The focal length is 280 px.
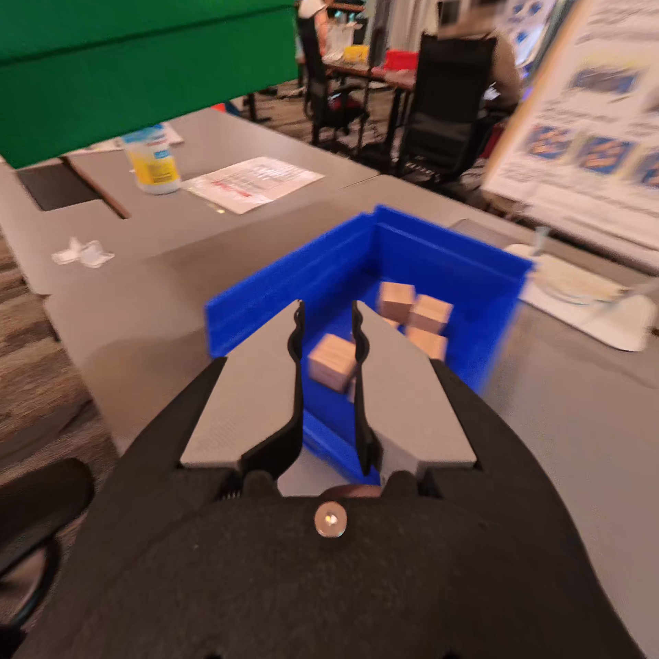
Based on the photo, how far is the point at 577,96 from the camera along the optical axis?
304 millimetres

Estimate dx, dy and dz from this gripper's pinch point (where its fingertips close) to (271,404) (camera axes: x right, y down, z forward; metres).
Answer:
(-0.016, 0.035, -0.076)

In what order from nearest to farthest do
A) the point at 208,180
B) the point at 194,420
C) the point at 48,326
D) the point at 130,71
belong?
the point at 194,420 → the point at 130,71 → the point at 208,180 → the point at 48,326

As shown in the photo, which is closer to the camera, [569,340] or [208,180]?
[569,340]

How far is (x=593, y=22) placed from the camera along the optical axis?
28.4cm

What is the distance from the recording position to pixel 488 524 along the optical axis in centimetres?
5.0

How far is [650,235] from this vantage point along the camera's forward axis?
0.288 meters

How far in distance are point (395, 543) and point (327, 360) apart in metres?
0.230

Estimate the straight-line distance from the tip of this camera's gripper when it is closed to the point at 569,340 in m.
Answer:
0.396

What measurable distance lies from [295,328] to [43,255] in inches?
21.48

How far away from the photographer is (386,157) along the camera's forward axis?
2602 mm

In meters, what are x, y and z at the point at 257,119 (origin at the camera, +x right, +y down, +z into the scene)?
(-1.009, -2.945, 3.879)

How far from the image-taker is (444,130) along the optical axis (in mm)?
1824

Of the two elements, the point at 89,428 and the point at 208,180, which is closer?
the point at 208,180

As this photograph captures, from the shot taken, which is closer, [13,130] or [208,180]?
[13,130]

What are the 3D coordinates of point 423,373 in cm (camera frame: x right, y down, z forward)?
(3.0, 1.4, 8.8)

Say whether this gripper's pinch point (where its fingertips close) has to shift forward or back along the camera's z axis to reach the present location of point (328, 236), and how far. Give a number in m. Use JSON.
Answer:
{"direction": "forward", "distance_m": 0.173}

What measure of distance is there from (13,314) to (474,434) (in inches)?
78.18

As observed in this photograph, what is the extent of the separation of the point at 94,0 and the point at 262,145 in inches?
30.32

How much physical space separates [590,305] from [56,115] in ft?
2.097

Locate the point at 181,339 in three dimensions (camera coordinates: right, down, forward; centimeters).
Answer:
(-18.0, 1.2, 33.5)

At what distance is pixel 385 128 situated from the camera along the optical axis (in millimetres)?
3724

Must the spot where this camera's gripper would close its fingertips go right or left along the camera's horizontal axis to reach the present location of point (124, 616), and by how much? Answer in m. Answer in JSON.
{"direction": "left", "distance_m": 0.029}

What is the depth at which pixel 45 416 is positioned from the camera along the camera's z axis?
1009 mm

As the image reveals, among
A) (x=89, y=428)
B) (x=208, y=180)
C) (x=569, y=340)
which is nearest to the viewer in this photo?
(x=569, y=340)

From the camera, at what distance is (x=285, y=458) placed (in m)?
0.073

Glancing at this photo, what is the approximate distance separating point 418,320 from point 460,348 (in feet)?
0.221
